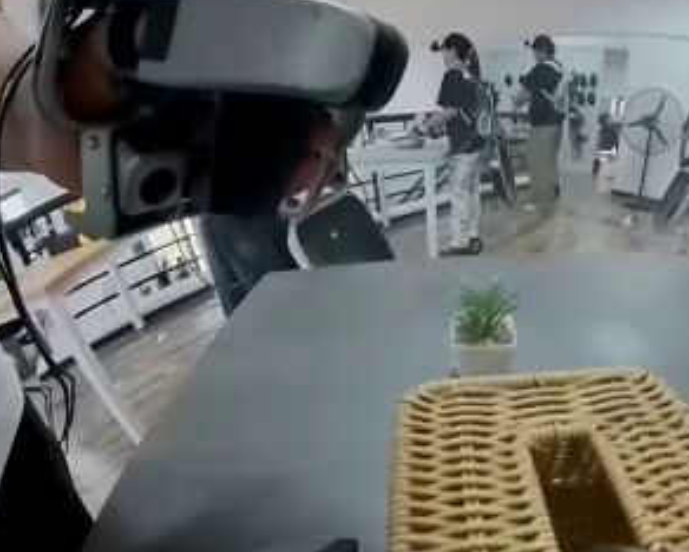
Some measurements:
<question>Depth to pixel (466,350), please. (in centimeters) Number only.</question>
<answer>26.1</answer>
<question>Does pixel (187,439) appear closer to the camera than pixel (156,498) in this picture? (Y/N)</question>
<answer>N</answer>
<question>Which is the far one, pixel (565,234) or pixel (437,159)?</question>
<answer>pixel (565,234)</answer>
<question>I'd like the distance from the camera to pixel (624,274). (in centimeters) Number only.</question>
<answer>41.7</answer>
<question>Pixel (624,274) is how far from pixel (466,350)? (in centimeters) Number only.</question>
<answer>35.0</answer>
<question>Kindly provide the distance between pixel (163,369) and pixel (565,234). (in centimeters) Number only.</question>
<answer>320.6</answer>
<question>what is distance of pixel (163,369) to the camera
(in centimeters) Number only.</question>
<answer>216.2</answer>
<question>Not the pixel distance, the real one: how far is pixel (437,159) from pixel (187,439)? (in centimeters) Number only.</question>
<answer>215.1</answer>
